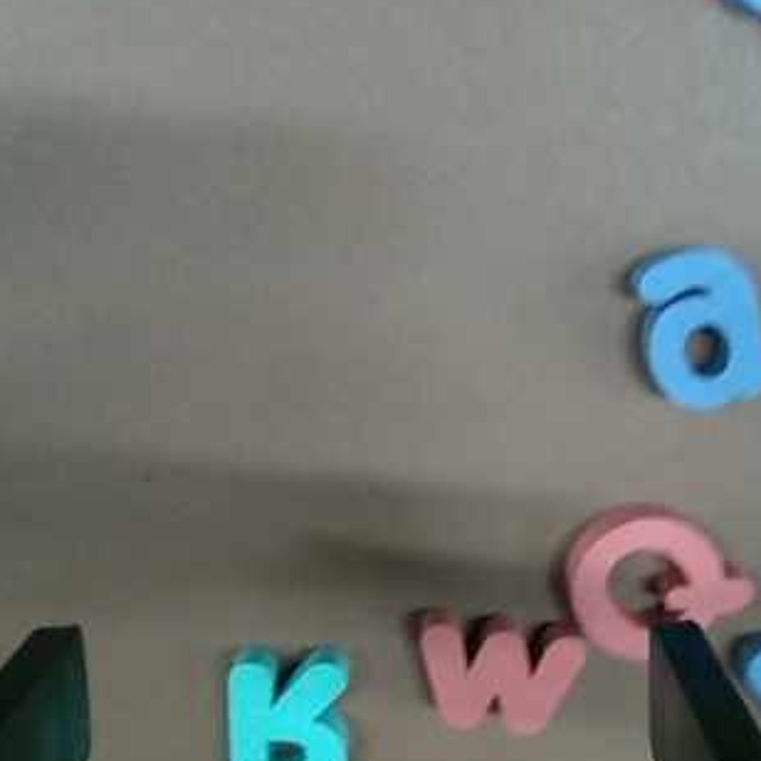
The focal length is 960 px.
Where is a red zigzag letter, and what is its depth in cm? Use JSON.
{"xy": [529, 685], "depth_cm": 20.8}
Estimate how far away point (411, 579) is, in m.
0.211
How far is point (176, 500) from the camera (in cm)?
20.7
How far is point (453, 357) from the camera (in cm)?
20.3
